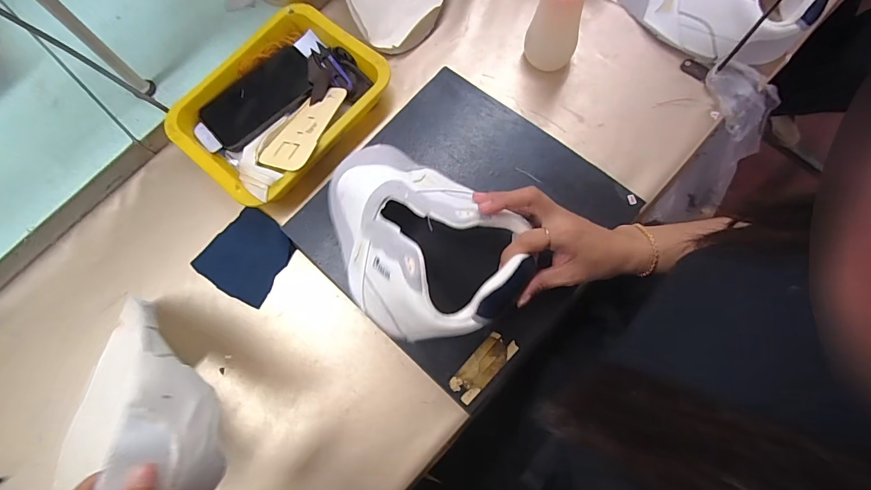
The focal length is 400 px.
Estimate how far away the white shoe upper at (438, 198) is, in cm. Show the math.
Edge pixels: (333, 226), (531, 226)
True size ~ 19.6 cm
Apparent size = 531 - 333 = 198 px
Distance = focal length * true size / apparent size = 400 * 19.6 / 198 = 39.6 cm
